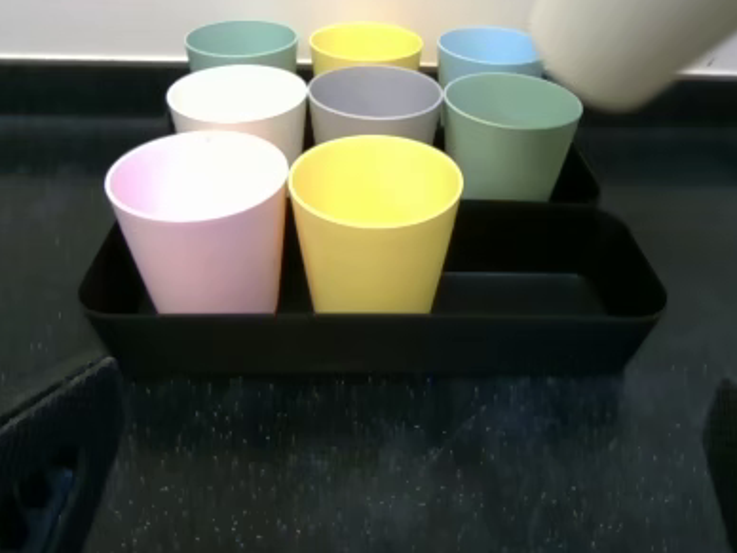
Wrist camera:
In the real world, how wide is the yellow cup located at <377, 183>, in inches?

about 2.5 inches

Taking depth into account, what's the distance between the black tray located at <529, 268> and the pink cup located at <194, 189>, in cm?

about 18.2 centimeters

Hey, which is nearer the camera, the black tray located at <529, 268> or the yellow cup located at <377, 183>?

the yellow cup

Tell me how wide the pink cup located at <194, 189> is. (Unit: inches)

about 2.5 inches

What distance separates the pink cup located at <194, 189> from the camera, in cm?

about 28.6 centimeters

